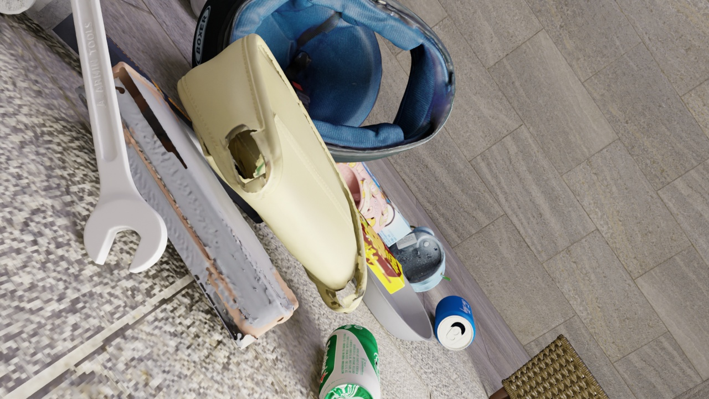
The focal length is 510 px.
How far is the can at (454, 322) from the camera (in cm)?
105.1
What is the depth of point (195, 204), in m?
0.339
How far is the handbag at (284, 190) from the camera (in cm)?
47.1
